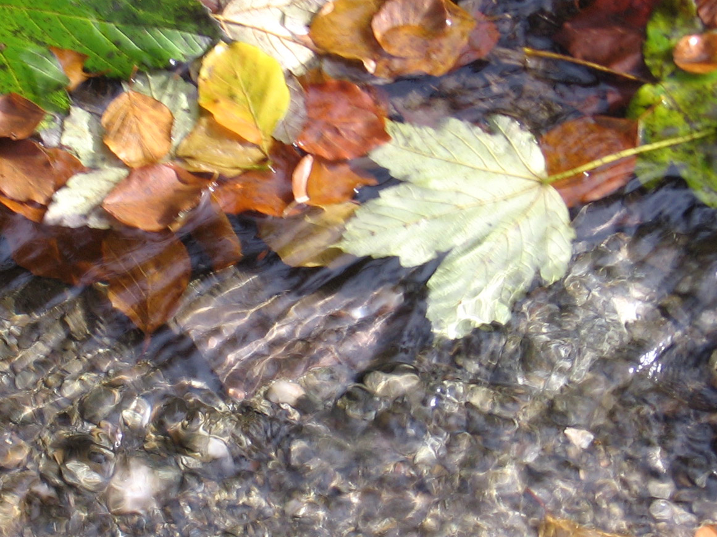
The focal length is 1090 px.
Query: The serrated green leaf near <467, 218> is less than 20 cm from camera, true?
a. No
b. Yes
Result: a. No
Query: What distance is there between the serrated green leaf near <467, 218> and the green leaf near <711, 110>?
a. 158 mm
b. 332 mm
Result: a. 158 mm
